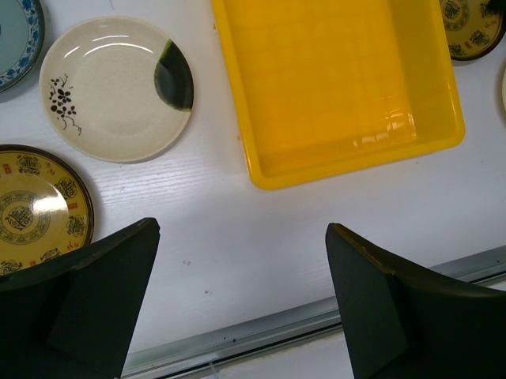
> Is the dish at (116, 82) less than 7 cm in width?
no
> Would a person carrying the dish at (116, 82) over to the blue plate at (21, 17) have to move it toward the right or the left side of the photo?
left
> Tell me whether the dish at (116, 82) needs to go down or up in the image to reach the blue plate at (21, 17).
up
